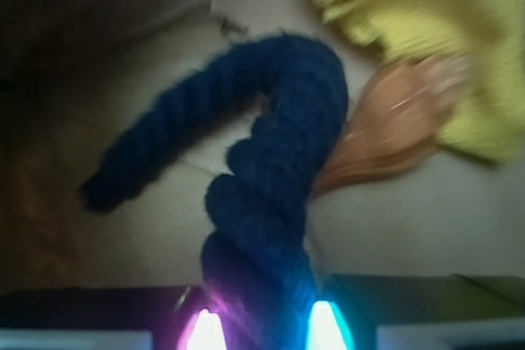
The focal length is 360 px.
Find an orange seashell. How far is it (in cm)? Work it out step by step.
Position in the image: (410, 99)
Edge pixels: (356, 109), (435, 151)
Size in pixels = √((435 − 356)² + (151 − 109)²) = 89 px
Real size ≈ 2.8 cm
Distance = focal length × real size ÷ size in pixels = 360 × 2.8 ÷ 89 = 11.3 cm
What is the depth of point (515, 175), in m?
0.126
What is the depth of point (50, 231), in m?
0.147
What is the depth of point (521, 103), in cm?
10.4
